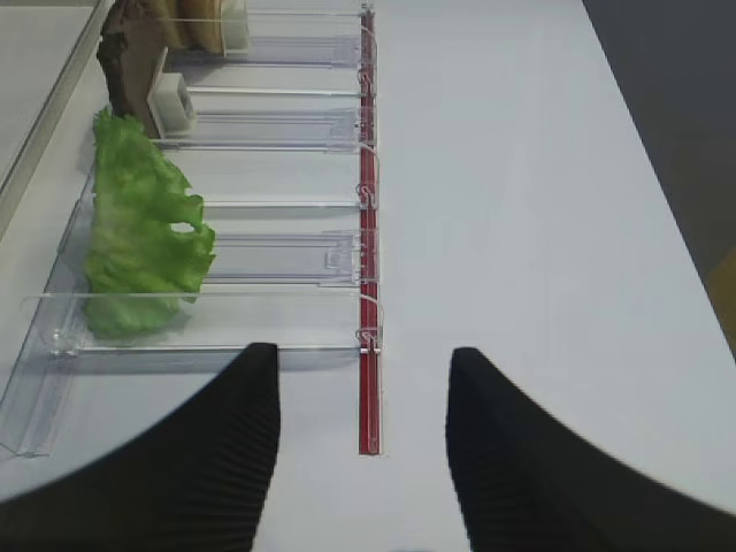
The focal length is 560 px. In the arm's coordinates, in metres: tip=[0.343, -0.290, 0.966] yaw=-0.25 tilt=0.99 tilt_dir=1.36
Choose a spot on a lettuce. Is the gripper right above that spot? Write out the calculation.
Lettuce: pixel (139, 230)
Spot straight below the gripper: (387, 522)
Error right in the image ≈ -0.121 m
Error up in the image ≈ 0.124 m
Image right, in the arm's axes = (cos(yaw), sin(yaw)) = (cos(-0.25), sin(-0.25)) = (0.969, -0.247)
Image up, in the arm's axes = (-sin(yaw), cos(yaw)) = (0.247, 0.969)
Move = error right * image right + error up * image up = -0.121 * (0.969, -0.247) + 0.124 * (0.247, 0.969) = (-0.087, 0.150) m
Target = tip + move = (0.343, -0.290) + (-0.087, 0.150) = (0.256, -0.140) m
Distance to move = sqrt((-0.087)^2 + 0.150^2) = 0.173 m
Lined up (within 0.02 m)? 0.173 >= 0.02, so no
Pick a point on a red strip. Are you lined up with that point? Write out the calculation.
Red strip: pixel (368, 230)
Spot straight below the gripper: (387, 522)
Error right in the image ≈ -0.010 m
Error up in the image ≈ 0.173 m
Image right, in the arm's axes = (cos(yaw), sin(yaw)) = (cos(-0.25), sin(-0.25)) = (0.969, -0.247)
Image up, in the arm's axes = (-sin(yaw), cos(yaw)) = (0.247, 0.969)
Move = error right * image right + error up * image up = -0.010 * (0.969, -0.247) + 0.173 * (0.247, 0.969) = (0.033, 0.170) m
Target = tip + move = (0.343, -0.290) + (0.033, 0.170) = (0.376, -0.120) m
Distance to move = sqrt(0.033^2 + 0.170^2) = 0.173 m
Lined up (within 0.02 m)? 0.173 >= 0.02, so no
